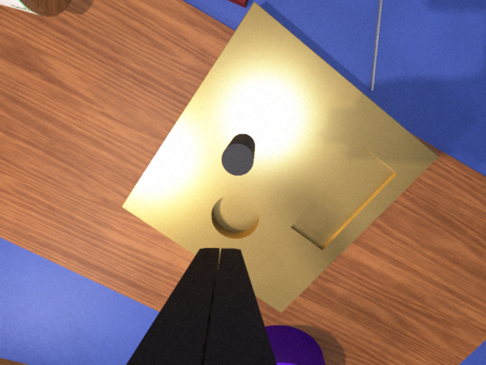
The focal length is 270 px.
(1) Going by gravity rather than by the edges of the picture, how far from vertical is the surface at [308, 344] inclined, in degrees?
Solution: approximately 0°
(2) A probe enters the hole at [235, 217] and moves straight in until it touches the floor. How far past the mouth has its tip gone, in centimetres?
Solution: approximately 1.5cm
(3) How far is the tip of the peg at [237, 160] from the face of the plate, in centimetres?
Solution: approximately 5.9cm
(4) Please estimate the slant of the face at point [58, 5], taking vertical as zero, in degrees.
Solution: approximately 0°
